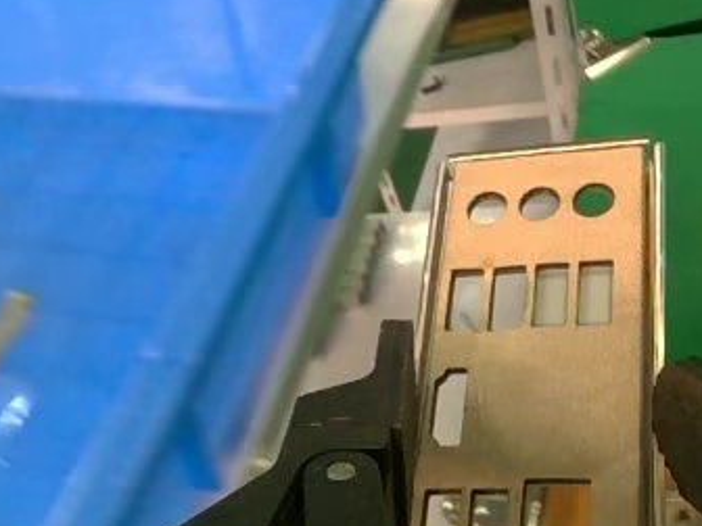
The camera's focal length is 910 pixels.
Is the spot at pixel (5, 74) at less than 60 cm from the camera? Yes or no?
Yes.
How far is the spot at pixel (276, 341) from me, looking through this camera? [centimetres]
Around 30.4 cm.
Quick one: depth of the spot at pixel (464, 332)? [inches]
Around 7.0 in.
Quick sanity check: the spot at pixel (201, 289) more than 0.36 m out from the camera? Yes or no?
No.
